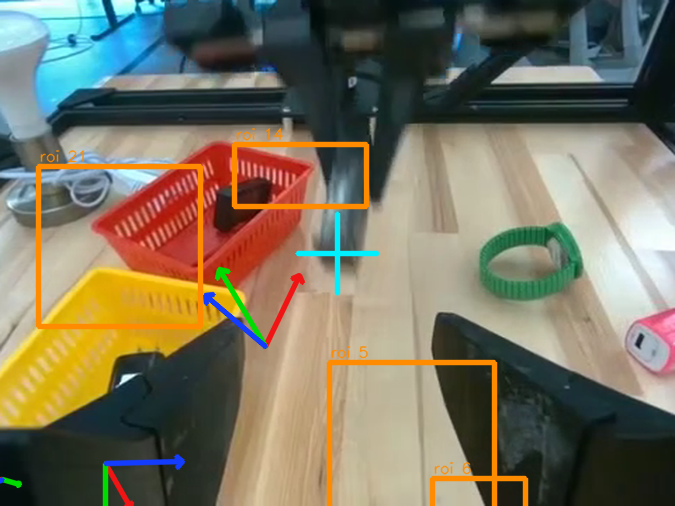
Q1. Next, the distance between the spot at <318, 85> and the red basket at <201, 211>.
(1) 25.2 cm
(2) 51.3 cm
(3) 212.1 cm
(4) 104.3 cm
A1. 1

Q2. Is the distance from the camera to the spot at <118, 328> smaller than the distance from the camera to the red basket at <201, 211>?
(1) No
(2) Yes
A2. 2

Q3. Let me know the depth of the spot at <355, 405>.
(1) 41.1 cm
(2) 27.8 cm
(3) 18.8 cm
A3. 2

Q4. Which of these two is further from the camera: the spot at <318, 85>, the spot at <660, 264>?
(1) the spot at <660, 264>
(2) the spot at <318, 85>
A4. 1

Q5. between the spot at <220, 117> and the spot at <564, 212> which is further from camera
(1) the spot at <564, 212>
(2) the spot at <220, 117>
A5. 2

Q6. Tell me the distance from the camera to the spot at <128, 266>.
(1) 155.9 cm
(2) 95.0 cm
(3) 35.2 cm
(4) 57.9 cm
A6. 3

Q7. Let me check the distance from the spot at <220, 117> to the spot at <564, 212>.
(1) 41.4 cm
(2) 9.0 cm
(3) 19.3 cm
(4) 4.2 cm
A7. 1

